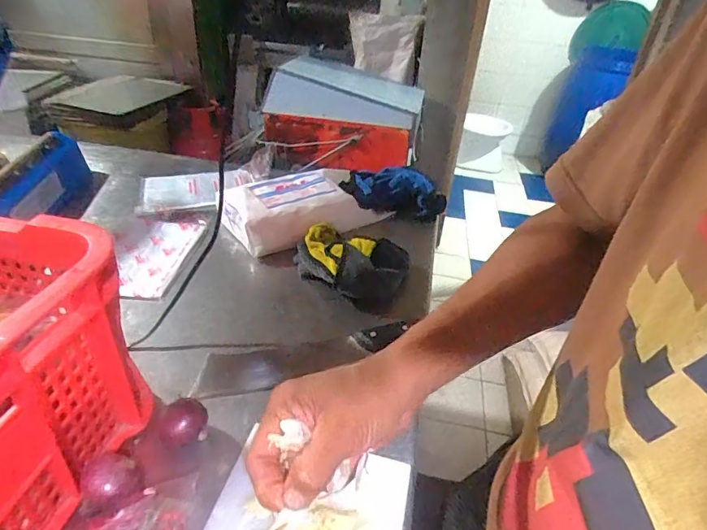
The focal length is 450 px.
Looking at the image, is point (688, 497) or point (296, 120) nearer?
point (688, 497)

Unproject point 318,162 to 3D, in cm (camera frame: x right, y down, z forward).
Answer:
(-11.6, -34.4, 152.5)

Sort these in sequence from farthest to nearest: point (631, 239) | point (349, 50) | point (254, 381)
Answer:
point (349, 50) → point (254, 381) → point (631, 239)

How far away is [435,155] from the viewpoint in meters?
1.843

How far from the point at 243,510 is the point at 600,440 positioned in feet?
0.881

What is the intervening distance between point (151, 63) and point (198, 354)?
2139 mm

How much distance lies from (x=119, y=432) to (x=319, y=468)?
0.822ft

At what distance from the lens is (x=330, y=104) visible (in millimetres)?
1410

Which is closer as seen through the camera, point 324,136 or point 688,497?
point 688,497

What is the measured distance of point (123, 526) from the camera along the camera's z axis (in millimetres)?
309

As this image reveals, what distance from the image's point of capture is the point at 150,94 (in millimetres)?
2037

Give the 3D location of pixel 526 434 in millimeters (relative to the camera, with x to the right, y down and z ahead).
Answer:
(124, 122, 326)

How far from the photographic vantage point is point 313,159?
153.9 cm

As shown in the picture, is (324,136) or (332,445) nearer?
(332,445)

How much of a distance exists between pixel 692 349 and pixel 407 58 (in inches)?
64.55

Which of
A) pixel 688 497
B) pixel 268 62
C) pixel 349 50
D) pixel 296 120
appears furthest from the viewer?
pixel 349 50

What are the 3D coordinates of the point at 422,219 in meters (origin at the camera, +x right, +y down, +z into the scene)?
(0.126, -0.083, 0.820)

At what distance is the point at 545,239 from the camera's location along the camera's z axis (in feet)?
1.162

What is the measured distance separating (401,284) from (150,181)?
0.536 m

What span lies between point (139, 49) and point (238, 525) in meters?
2.248

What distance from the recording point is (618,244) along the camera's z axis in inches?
11.09

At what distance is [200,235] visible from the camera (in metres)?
0.710

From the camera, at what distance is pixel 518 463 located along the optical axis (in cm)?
31.4
